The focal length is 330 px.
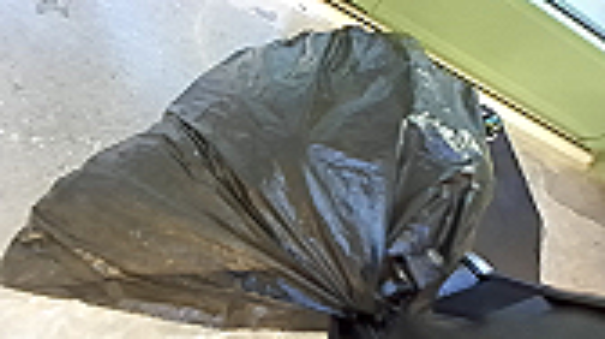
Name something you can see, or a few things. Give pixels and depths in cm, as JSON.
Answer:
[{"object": "grey floor", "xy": [81, 81], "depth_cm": 64.3}]

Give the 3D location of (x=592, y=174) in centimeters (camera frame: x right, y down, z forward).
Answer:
(105.8, 1.9, 118.9)

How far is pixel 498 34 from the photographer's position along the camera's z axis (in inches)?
37.92

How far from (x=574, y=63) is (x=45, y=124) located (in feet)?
4.526

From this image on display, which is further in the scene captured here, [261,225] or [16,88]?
[16,88]

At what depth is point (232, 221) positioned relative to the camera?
0.129 meters

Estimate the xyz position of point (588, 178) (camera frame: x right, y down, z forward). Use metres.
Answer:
(1.035, 0.032, 1.178)

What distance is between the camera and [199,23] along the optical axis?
760 mm

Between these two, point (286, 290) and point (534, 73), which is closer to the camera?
point (286, 290)

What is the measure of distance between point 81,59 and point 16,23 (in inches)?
4.96

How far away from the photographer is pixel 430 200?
12.8 cm

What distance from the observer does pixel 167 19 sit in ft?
2.409

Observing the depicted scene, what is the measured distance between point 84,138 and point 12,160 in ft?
0.376

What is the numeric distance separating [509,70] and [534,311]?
1172 millimetres

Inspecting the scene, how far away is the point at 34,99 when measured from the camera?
0.607 m

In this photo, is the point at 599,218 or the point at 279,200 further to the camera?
the point at 599,218

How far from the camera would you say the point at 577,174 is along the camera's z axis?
45.72 inches

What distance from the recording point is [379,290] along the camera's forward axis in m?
0.115
